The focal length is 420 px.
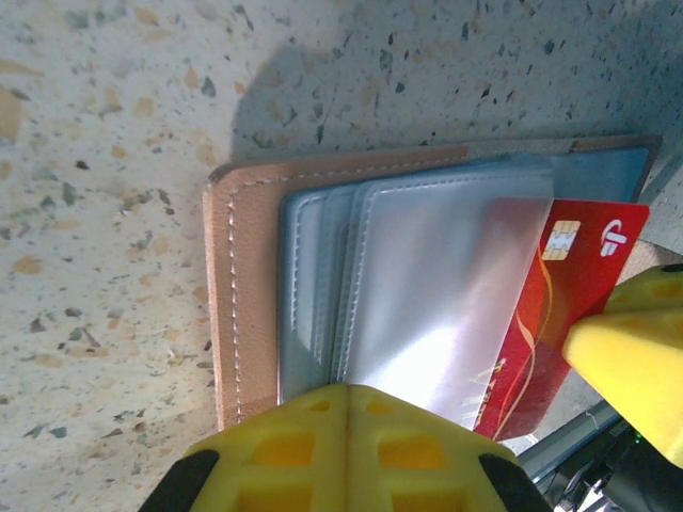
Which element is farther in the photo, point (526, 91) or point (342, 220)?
point (526, 91)

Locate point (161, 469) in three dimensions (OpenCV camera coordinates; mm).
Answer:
(-37, 44, 85)

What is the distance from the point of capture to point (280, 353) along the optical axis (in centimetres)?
8.3

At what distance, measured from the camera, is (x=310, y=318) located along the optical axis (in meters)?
0.082

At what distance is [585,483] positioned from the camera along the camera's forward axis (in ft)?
1.124

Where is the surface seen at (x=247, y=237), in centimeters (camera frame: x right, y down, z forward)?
(-1.6, -0.3, 7.0)

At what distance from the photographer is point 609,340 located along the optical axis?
113 millimetres

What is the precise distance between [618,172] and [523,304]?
0.204 ft

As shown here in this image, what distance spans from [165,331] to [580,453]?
13.84 inches

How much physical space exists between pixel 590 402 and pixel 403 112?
28.0cm

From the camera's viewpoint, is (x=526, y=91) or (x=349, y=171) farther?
(x=526, y=91)

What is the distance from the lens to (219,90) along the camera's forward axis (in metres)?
0.061

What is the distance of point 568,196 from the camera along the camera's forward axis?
12.6 cm

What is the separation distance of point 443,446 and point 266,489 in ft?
0.091

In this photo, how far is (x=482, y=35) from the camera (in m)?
0.086

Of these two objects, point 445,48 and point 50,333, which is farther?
point 445,48

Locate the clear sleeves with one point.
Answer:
[427, 277]

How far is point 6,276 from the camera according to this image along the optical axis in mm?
55
